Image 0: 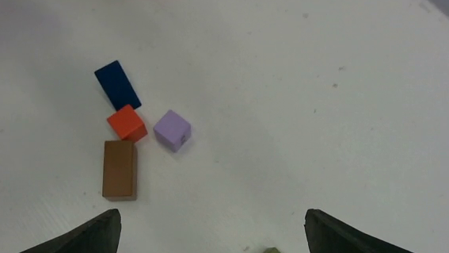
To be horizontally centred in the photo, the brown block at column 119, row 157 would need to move right.
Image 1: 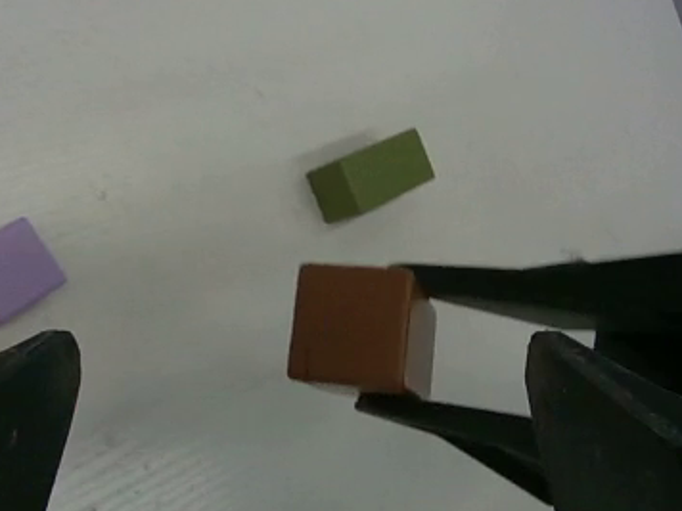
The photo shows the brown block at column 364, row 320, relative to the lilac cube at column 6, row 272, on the right.
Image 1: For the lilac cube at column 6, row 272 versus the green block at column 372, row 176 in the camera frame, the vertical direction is down.
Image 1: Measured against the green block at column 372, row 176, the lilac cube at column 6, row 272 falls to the left in the image.
